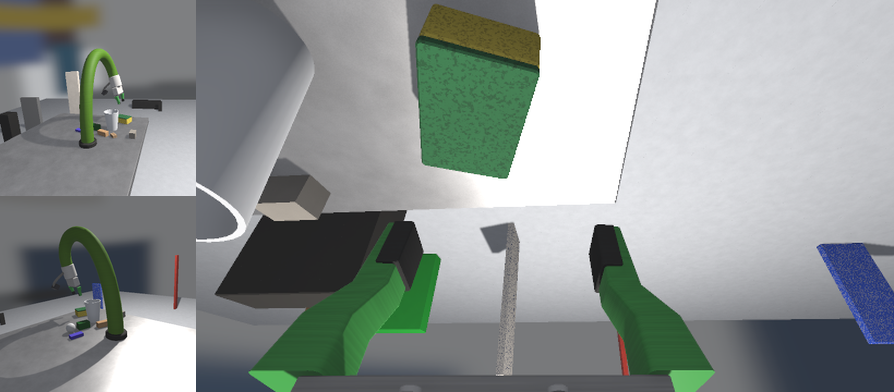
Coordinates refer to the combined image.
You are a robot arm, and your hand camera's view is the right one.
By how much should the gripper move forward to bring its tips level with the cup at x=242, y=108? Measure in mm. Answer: 51 millimetres
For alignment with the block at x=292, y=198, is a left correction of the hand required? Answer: yep
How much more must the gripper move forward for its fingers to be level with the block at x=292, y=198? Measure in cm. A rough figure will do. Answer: 13 centimetres
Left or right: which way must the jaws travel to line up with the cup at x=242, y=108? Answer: left
